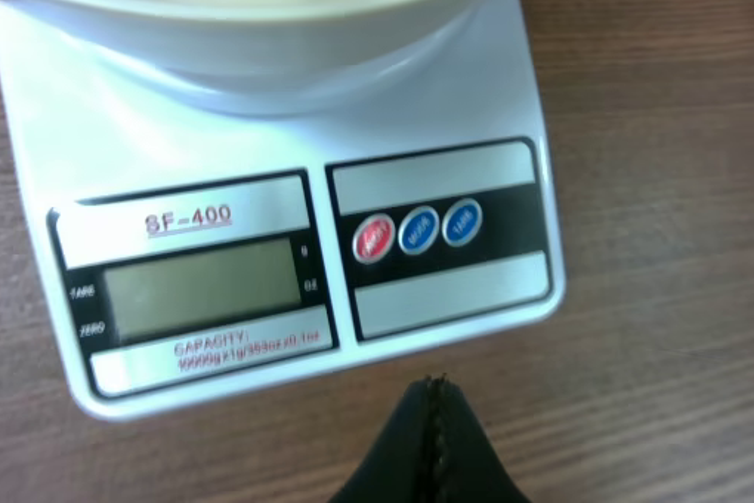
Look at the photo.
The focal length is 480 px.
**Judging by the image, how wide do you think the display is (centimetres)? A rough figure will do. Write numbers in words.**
two centimetres

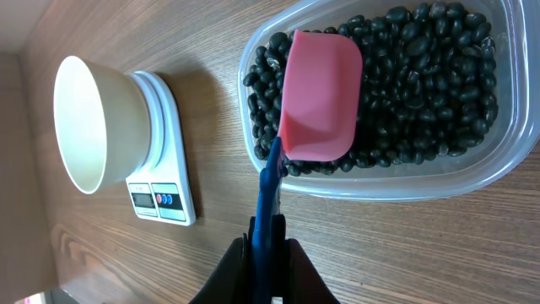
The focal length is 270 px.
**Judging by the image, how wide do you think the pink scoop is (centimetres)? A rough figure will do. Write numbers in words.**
four centimetres

